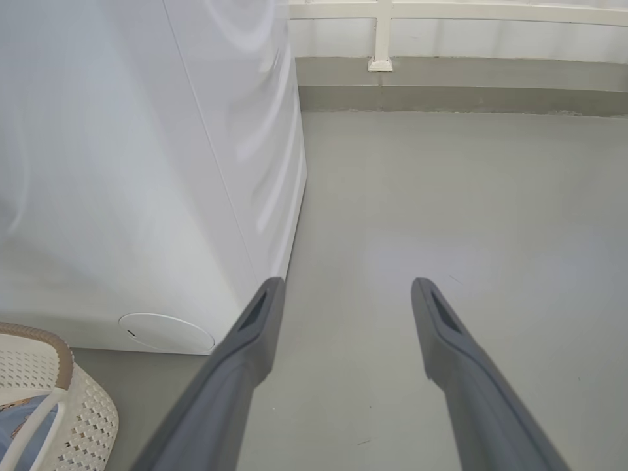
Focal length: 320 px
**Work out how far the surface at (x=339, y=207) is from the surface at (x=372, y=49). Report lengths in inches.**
23.9 inches or so.

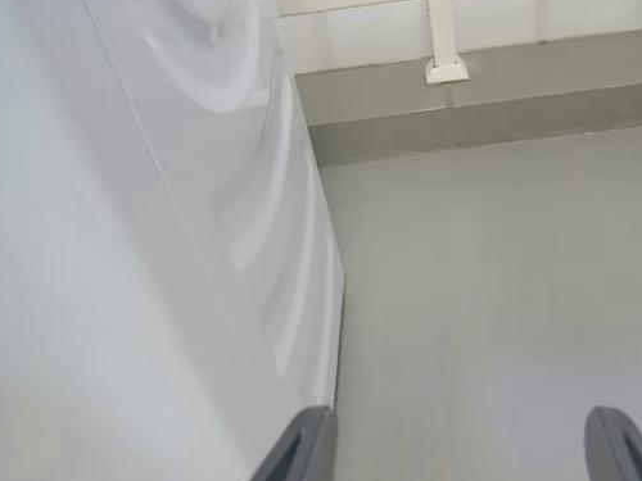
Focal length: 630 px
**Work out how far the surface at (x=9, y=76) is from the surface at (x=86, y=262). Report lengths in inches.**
3.3 inches or so.

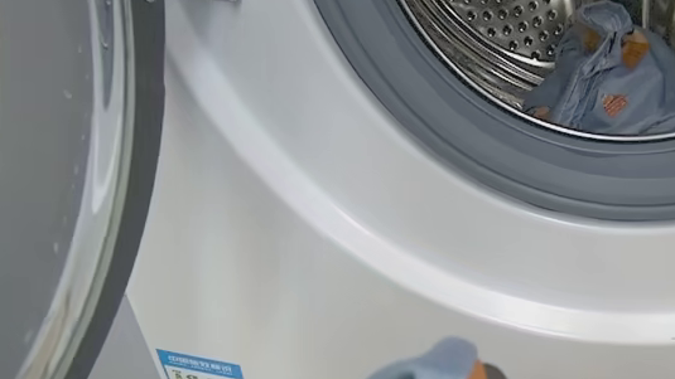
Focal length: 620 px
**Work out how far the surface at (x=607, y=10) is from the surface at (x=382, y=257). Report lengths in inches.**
11.9 inches or so.

